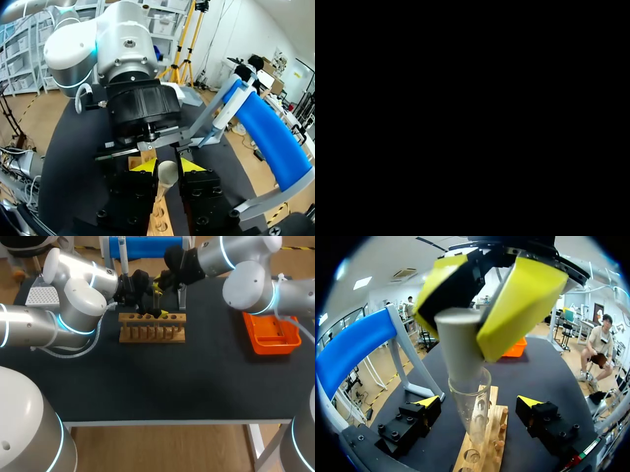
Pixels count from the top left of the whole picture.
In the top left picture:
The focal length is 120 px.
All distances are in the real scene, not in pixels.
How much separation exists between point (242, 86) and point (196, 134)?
29.1cm

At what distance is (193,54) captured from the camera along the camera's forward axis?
2.131 metres

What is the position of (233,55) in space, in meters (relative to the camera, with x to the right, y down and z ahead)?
(1.726, -1.452, 2.184)

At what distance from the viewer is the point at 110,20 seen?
148 mm

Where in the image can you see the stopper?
[168, 176]

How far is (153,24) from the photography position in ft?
4.218

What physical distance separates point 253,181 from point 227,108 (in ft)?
4.990

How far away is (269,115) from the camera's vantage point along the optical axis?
0.158 m

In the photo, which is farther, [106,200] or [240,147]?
[240,147]

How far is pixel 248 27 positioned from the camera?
1661 mm

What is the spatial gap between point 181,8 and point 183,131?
178.9 centimetres

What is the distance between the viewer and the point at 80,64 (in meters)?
0.173

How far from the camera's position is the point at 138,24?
0.516 ft

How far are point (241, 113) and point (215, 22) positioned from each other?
8.166 feet

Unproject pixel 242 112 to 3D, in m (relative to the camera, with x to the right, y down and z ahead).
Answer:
(0.179, -0.010, 0.218)

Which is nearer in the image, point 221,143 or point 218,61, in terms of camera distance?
point 221,143

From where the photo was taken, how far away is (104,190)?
26.1 cm

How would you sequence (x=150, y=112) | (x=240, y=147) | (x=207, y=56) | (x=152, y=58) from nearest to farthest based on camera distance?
(x=150, y=112), (x=152, y=58), (x=240, y=147), (x=207, y=56)
